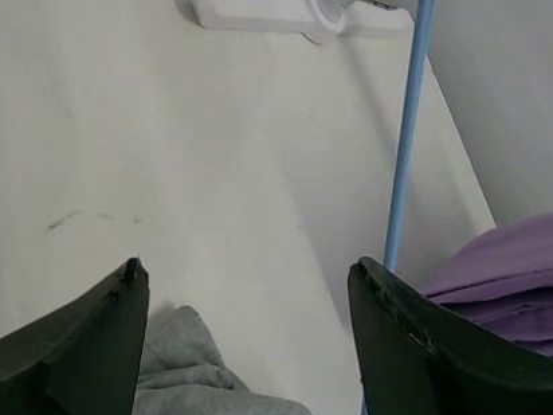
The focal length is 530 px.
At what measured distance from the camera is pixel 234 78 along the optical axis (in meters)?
0.459

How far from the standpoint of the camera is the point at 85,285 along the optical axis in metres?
0.307

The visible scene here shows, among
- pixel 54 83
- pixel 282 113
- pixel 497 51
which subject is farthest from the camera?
pixel 497 51

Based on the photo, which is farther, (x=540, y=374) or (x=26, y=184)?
(x=26, y=184)

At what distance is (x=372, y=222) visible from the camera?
0.525 m

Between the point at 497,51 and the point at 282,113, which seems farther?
the point at 497,51

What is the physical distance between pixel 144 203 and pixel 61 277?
78 mm

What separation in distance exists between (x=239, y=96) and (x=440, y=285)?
226mm

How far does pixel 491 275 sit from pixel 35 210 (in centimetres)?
29.6

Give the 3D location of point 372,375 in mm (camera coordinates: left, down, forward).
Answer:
(-22, 38, 122)

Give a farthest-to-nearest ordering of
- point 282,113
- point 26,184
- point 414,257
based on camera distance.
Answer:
point 414,257
point 282,113
point 26,184

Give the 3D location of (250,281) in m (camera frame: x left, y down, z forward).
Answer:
(0.020, 0.054, 0.393)

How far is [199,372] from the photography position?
29.4cm

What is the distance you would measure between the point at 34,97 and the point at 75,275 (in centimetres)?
11.7

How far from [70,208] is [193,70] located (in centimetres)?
17.0

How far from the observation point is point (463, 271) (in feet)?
1.303

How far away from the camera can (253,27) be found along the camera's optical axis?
494 mm

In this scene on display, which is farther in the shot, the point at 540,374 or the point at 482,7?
the point at 482,7

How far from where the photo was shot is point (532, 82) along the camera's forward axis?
0.711 meters

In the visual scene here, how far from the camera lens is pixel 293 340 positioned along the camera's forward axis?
40.2 cm

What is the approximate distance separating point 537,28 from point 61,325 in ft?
2.501

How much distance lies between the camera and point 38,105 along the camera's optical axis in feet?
1.067

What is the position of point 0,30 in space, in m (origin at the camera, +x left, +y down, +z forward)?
(0.177, -0.113, 0.324)
